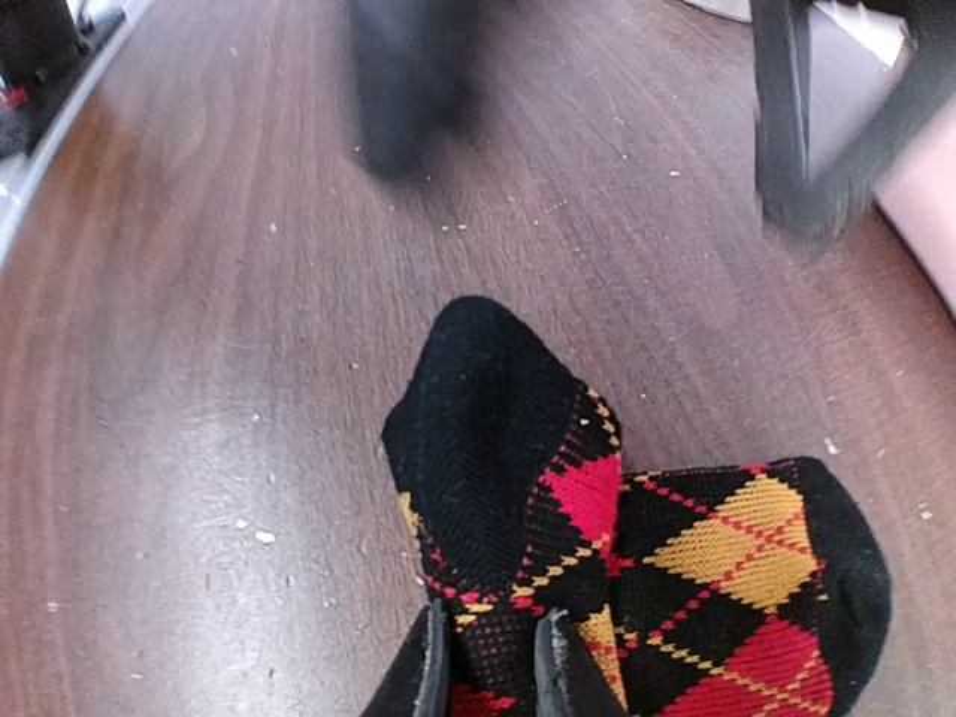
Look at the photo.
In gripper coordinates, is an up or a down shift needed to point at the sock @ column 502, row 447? Move up.
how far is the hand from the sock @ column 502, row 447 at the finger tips Distance is 41 millimetres.
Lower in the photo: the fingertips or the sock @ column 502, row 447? The fingertips are lower in the photo.
